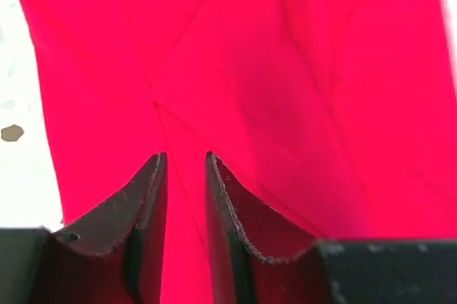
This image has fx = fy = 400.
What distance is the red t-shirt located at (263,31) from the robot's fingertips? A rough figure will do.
0.11 meters away.
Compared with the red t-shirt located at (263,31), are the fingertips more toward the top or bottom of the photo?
The fingertips are nearer the bottom of the photo than the red t-shirt located at (263,31).
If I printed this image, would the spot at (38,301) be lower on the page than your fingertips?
Yes.
